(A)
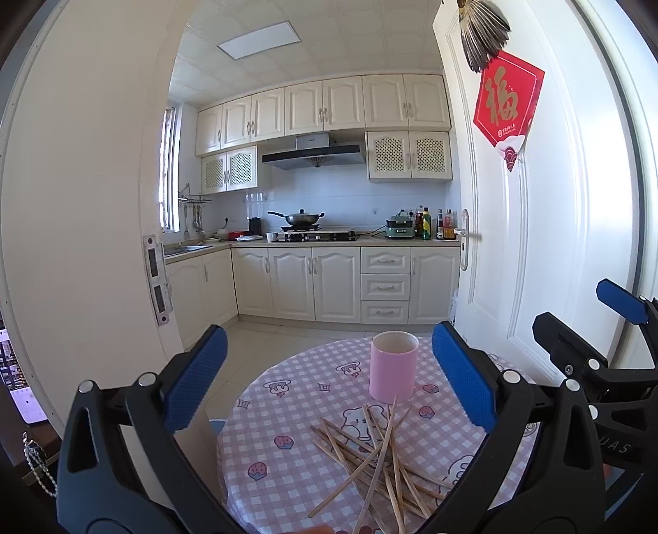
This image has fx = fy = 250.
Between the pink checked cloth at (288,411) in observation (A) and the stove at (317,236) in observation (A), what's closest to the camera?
the pink checked cloth

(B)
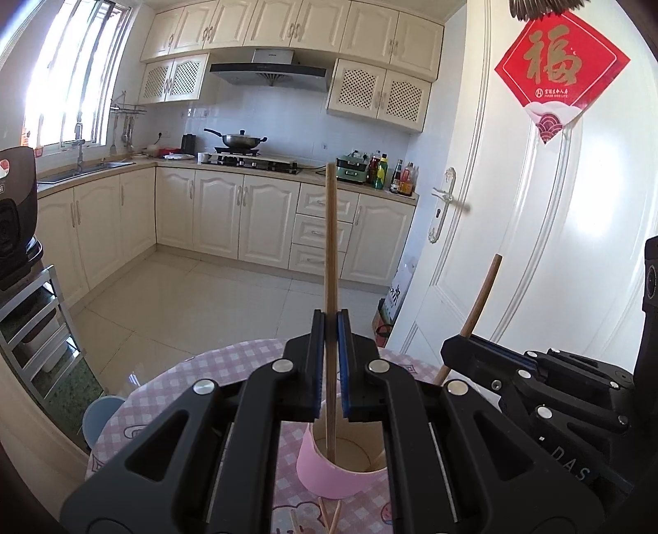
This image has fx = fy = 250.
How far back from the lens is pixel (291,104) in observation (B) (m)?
1.86 m

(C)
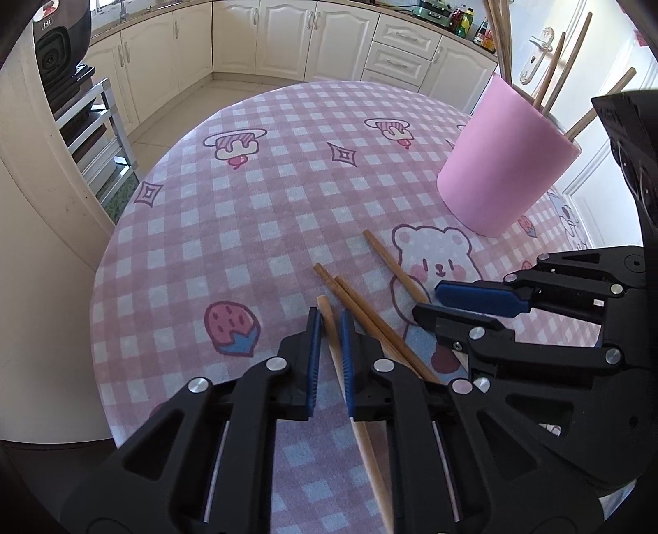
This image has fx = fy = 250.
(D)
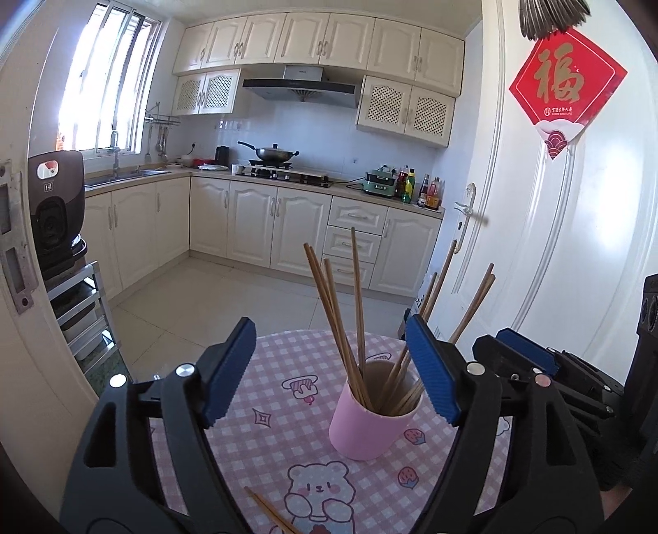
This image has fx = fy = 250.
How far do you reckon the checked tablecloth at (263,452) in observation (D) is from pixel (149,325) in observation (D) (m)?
1.39 m

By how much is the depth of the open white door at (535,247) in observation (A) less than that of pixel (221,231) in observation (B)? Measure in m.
1.28 m

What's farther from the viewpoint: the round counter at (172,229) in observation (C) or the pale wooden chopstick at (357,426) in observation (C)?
the round counter

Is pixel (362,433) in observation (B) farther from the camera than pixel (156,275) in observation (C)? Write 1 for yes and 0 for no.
1

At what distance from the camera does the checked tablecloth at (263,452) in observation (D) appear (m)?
0.21 m

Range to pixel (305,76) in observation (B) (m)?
1.45 m

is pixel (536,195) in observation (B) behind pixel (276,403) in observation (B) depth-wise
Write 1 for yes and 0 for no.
1

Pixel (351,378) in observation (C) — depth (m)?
0.07 m

